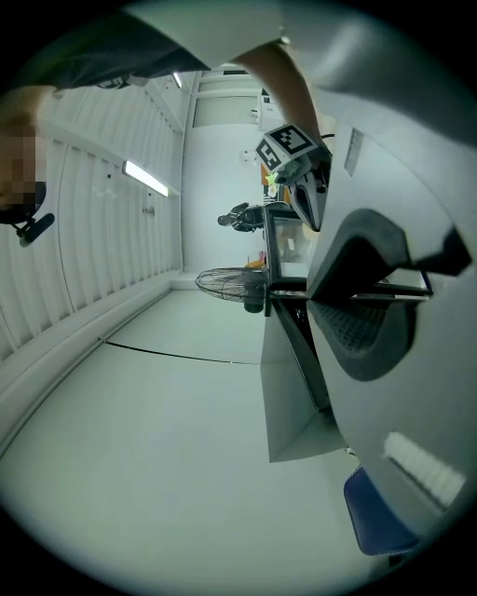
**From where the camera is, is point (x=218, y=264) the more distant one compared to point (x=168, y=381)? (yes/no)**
yes

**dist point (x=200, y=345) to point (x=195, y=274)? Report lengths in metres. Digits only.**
2.29

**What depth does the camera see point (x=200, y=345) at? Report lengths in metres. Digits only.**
1.23

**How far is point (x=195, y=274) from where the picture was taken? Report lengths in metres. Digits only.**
3.20

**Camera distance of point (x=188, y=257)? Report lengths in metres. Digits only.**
3.44

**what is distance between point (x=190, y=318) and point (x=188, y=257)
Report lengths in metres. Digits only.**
2.29

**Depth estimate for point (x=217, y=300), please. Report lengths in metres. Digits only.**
2.32

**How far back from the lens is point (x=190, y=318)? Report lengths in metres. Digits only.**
1.68

